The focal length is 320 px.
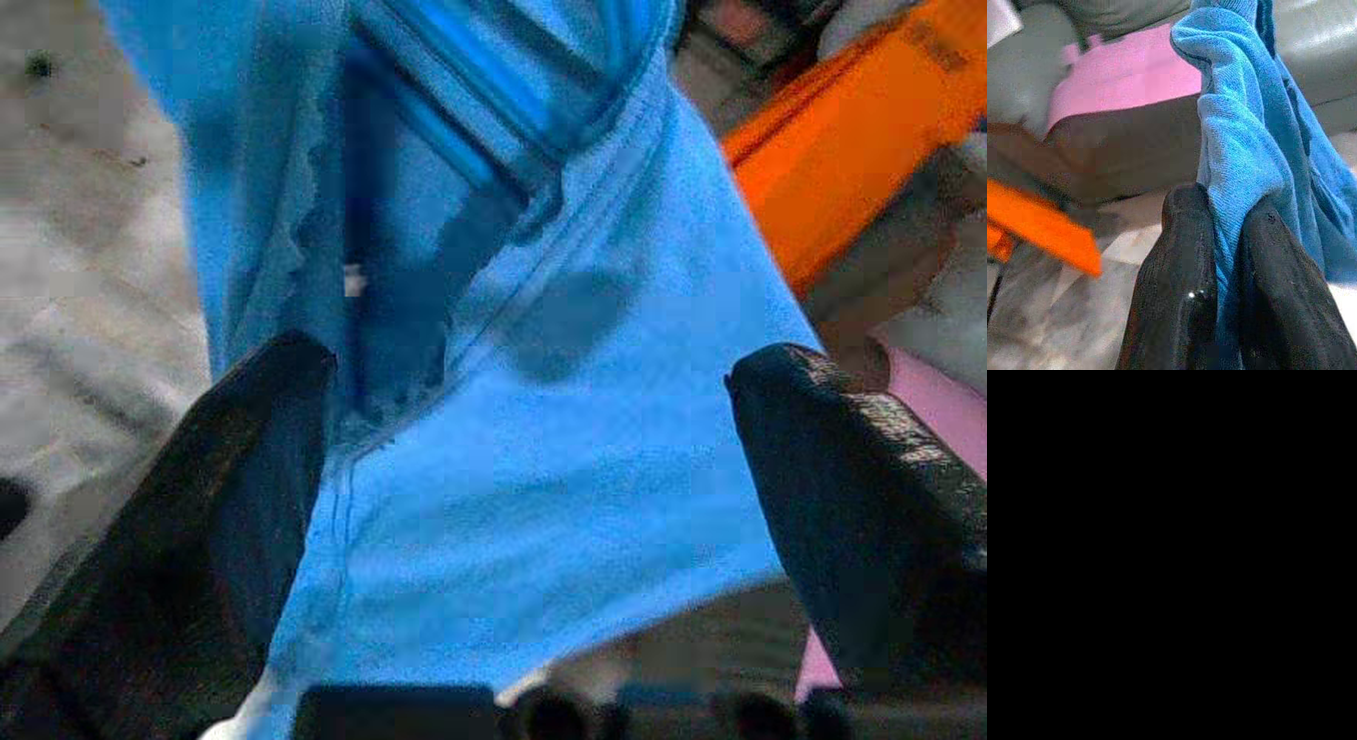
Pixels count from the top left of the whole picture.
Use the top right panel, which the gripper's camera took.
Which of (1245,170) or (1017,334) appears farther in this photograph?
(1017,334)

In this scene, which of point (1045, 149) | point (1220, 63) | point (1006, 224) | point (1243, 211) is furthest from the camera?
point (1045, 149)

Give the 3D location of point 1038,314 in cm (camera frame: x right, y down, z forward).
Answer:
(-41.1, 40.3, 100.3)

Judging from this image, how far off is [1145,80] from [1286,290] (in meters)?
0.776

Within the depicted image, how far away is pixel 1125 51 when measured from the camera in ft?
2.948

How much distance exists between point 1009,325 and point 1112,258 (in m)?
0.390

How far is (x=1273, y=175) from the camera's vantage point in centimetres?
8.6

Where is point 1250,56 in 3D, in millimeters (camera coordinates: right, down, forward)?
(30, -49, 118)

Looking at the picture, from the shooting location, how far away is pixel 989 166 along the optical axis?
0.916 metres

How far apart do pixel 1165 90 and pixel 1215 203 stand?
69.2cm

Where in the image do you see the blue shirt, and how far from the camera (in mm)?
(1256,155), 86 mm

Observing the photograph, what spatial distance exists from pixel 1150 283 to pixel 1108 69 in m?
0.878

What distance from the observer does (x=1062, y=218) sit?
0.881 meters

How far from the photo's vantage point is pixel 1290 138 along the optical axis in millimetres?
128

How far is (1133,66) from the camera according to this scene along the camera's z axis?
0.836m

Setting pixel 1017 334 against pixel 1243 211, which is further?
pixel 1017 334

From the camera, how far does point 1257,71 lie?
11.9 centimetres

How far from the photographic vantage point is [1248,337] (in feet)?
0.214
